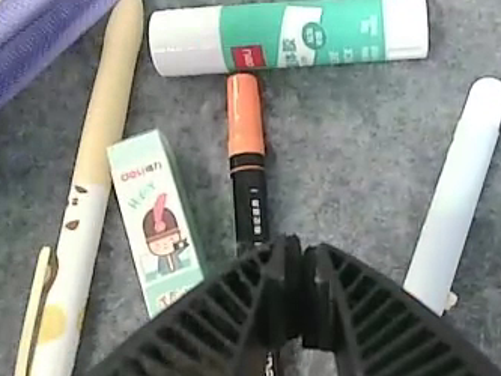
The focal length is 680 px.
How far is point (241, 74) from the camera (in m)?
0.204
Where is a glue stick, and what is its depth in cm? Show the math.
Location: (372, 27)
Opposite edges: (149, 44), (428, 24)
Size in the image = √((428 - 149)² + (44 - 24)²) = 280 px
True size ≈ 8.2 cm
Distance = focal length × true size / size in the image = 680 × 8.2 / 280 = 19.9 cm
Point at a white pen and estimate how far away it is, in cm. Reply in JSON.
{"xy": [65, 268], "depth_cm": 18.7}
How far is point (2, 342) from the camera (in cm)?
19.2
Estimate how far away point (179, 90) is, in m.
0.213
